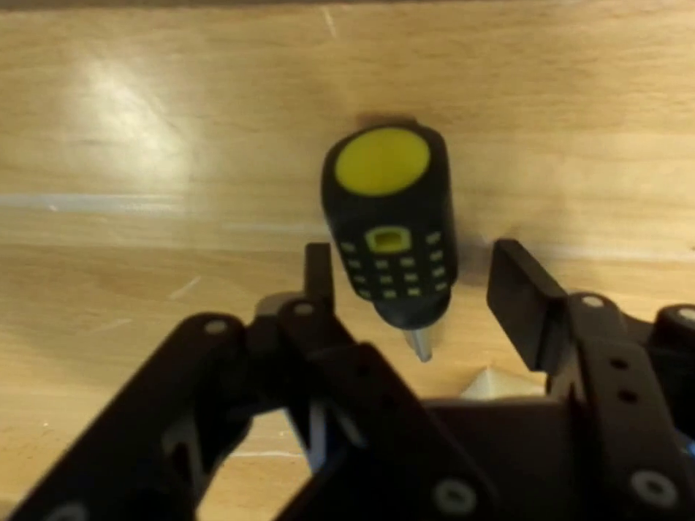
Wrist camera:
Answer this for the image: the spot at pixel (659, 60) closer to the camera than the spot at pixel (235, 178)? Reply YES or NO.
YES
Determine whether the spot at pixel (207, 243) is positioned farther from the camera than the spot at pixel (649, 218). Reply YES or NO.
YES
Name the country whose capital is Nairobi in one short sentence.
Nairobi is the capital of Kenya.
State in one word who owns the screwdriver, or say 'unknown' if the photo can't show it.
Unknown
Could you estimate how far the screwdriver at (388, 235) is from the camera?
13.0 cm
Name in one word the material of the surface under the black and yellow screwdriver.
Wood
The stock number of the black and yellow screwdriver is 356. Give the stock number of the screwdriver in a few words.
Stock number 356
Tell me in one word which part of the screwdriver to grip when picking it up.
Handle
